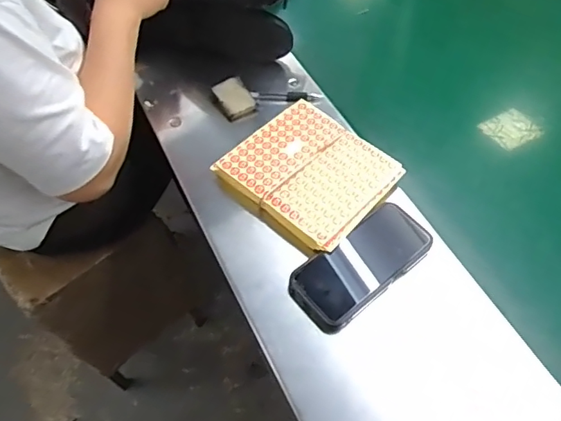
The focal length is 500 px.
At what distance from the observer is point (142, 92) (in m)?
0.831

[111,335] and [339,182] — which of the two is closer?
[339,182]

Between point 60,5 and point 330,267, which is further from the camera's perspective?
point 60,5

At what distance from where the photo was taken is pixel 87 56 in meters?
0.644

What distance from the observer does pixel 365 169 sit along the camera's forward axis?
615mm

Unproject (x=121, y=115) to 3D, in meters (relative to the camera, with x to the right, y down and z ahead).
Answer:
(-0.192, -0.119, 0.635)

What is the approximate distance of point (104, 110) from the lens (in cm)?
61.8

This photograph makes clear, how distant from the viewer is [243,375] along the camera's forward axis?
4.066 feet

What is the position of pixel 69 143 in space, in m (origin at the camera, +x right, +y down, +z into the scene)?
(-0.217, -0.072, 0.548)

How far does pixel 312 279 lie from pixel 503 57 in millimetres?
1245

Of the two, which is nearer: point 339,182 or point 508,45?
point 339,182

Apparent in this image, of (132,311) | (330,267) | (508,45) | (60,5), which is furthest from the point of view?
(508,45)

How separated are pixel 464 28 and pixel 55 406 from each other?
1.525m

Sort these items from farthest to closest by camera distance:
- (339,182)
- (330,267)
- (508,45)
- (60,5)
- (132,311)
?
(508,45) > (132,311) > (60,5) > (339,182) > (330,267)

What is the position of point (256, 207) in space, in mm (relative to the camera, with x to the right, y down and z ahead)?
(-27, -5, 619)

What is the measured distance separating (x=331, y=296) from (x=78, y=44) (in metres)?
0.414

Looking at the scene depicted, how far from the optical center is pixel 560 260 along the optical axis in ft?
1.883

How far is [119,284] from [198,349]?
409 millimetres

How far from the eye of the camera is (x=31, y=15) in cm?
51.5

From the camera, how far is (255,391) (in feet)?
3.968

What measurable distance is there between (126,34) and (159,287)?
530mm

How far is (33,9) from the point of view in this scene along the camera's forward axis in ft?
1.711

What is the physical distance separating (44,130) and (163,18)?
274 millimetres
